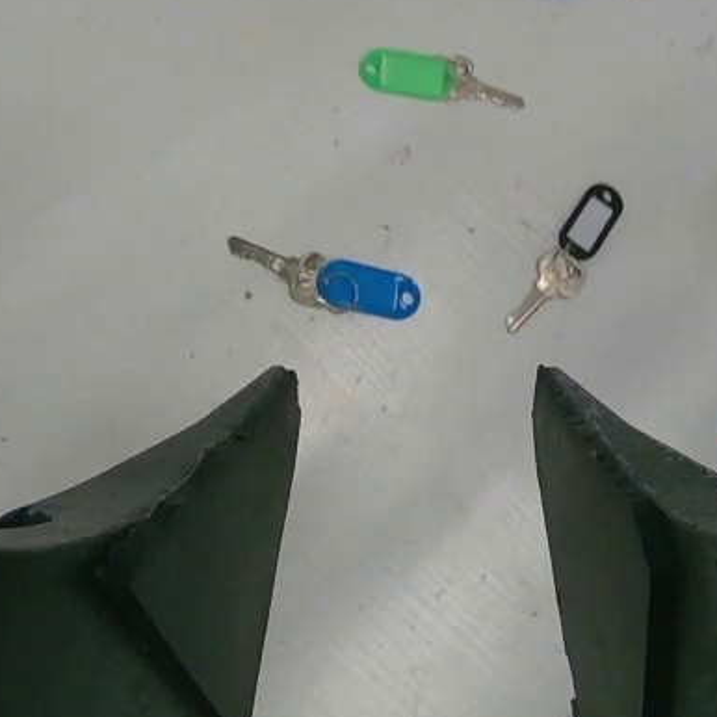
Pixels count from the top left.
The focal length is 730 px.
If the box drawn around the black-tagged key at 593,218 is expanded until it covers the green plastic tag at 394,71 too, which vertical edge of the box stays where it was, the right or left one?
right
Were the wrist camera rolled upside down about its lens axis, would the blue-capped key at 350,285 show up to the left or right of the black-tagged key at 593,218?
right
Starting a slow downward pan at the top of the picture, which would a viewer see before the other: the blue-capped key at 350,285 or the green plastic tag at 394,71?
the green plastic tag
